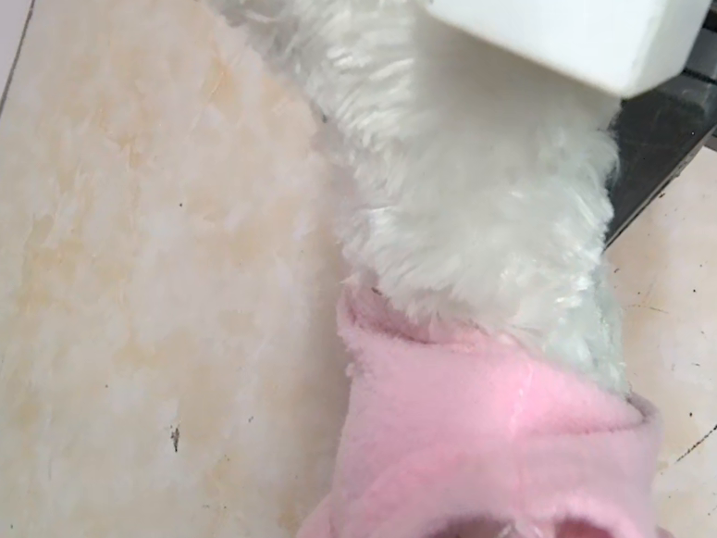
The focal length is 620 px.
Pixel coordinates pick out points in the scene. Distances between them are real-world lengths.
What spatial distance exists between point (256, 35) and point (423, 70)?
0.090 feet

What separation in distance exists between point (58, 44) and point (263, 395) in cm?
41.7

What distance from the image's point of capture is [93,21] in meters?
0.617

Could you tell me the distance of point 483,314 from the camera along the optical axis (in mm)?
110

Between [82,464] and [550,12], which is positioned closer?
[550,12]

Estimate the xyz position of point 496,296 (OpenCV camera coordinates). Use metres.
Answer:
(0.025, 0.004, 0.109)

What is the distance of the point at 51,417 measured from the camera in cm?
49.9

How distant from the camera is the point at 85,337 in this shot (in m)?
0.503

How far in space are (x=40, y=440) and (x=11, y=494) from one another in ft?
0.127

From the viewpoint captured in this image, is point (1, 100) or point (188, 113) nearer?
point (188, 113)

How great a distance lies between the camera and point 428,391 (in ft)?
0.361

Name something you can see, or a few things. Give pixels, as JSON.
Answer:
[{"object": "pink hoodie", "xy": [491, 449]}]

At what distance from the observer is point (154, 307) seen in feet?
1.553

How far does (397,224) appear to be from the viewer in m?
0.106

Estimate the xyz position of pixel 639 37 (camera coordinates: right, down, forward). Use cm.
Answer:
(3.1, -2.4, 6.3)

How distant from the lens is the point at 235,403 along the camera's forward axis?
41.2cm

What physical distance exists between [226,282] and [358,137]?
35.4cm
